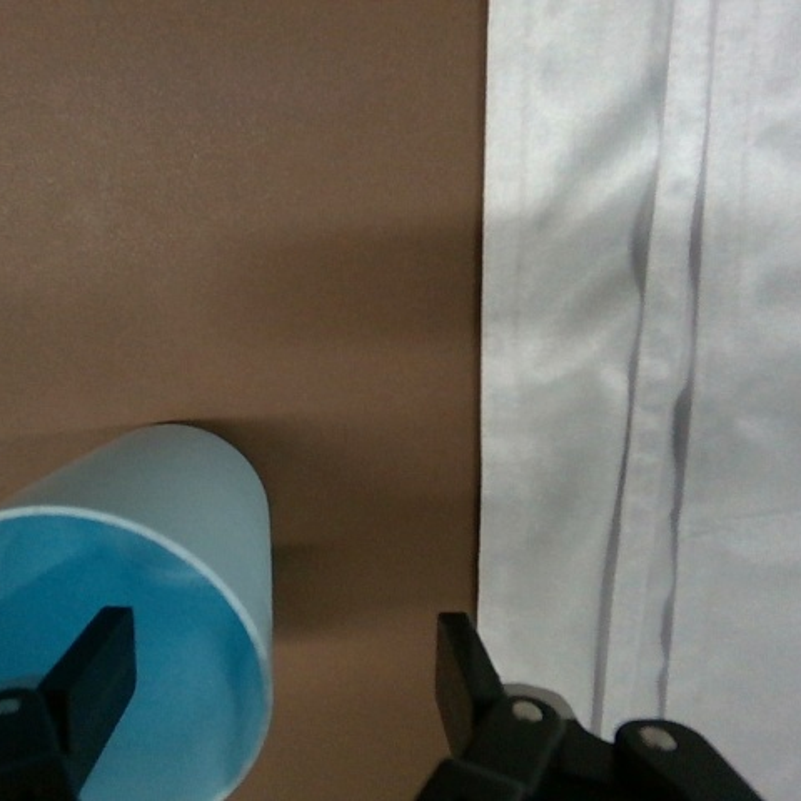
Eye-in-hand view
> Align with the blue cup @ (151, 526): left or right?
Left.
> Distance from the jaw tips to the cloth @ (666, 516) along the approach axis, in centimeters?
3 centimeters.
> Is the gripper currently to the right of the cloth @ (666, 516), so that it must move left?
No.
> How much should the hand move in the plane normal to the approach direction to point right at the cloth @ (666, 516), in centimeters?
11 centimeters to the right; 3 centimeters up.
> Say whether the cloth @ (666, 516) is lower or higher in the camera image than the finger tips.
Higher.
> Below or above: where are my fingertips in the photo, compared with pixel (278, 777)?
Above.
